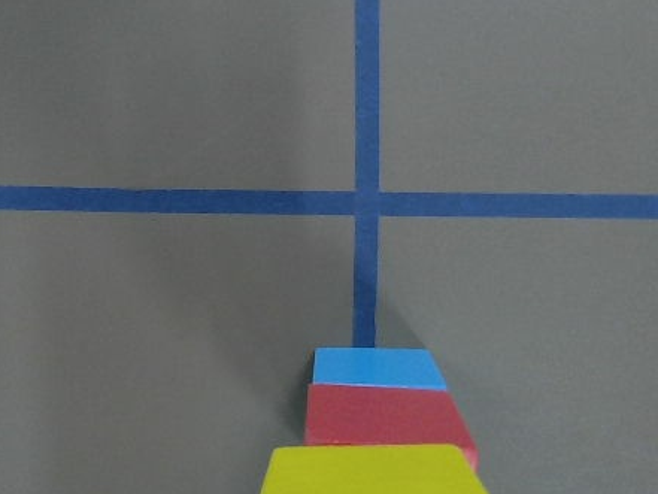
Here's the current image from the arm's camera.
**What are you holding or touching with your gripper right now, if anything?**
I can't see my gripper's fingers in this view, so I can't tell whether I'm holding or touching anything.

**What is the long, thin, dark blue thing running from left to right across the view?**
It looks like a strip of blue tape stuck to the surface.

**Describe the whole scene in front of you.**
I see a plain grey surface with two strips of blue tape crossing each other. At the bottom edge there are light blue, red and yellow block-like objects close together, with the yellow one nearest to me and partly cut off. Soft shadows fall on the surface around them.

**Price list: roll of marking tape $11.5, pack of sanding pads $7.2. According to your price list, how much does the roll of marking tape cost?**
The roll of marking tape costs $11.5.

**What's the depth of the red block at 387,418 in this frame?**
~220 millimetres

